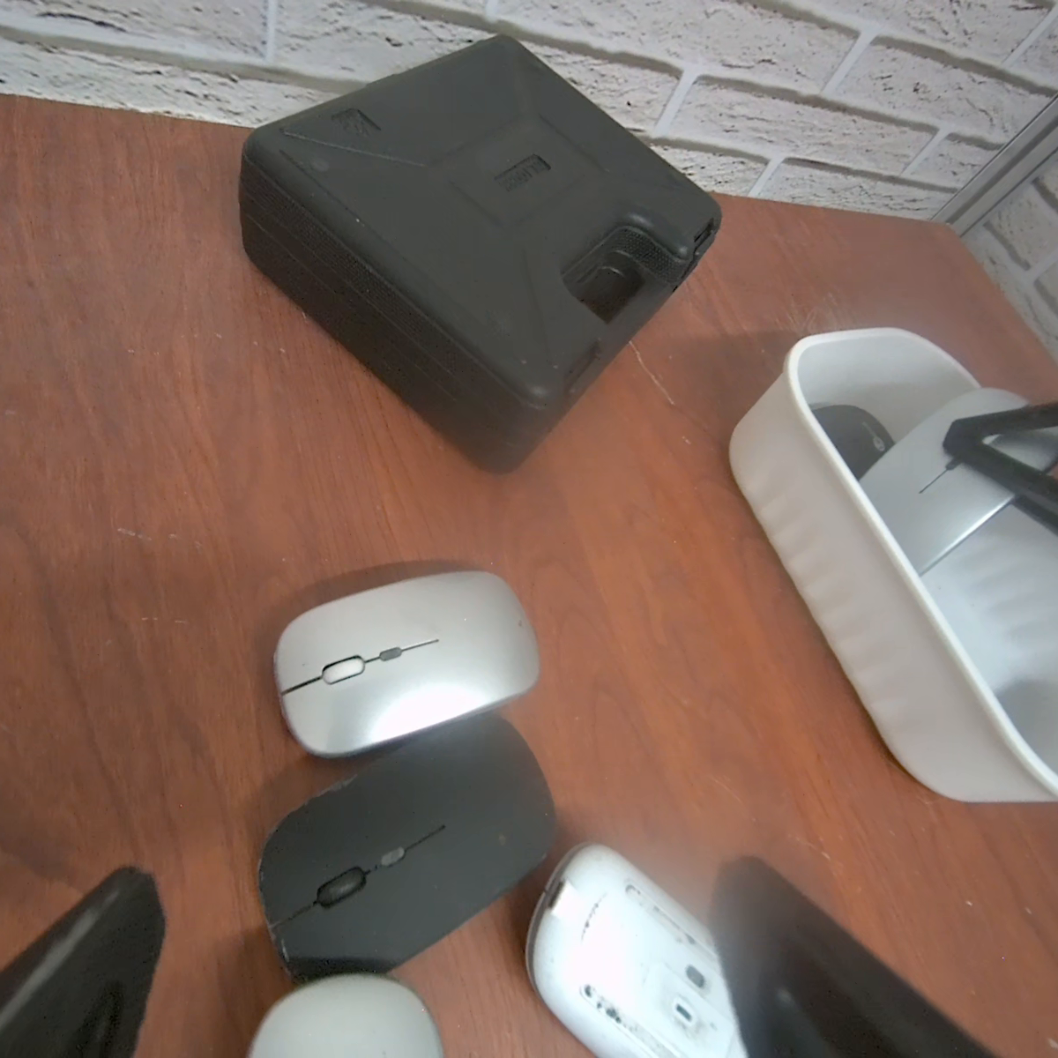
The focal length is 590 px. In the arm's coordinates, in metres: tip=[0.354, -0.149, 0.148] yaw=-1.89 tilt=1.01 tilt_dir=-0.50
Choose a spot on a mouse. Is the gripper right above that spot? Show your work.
Mouse: pixel (406, 655)
Going straight down, the gripper lands at: (346, 890)
Error right in the image ≈ 0.018 m
Error up in the image ≈ 0.074 m
Image right, in the arm's axes = (cos(yaw), sin(yaw)) = (cos(-1.89), sin(-1.89)) = (-0.314, -0.949)
Image up, in the arm's axes = (-sin(yaw), cos(yaw)) = (0.949, -0.314)
Move = error right · image right + error up · image up = 0.018 · (-0.314, -0.949) + 0.074 · (0.949, -0.314) = (0.065, -0.040) m
Target = tip + move = (0.354, -0.149) + (0.065, -0.040) = (0.419, -0.189) m
Distance to move = √(0.065² + (-0.040)²) = 0.076 m
Lined up (within 0.02 m)? 0.076 ≥ 0.02, so no
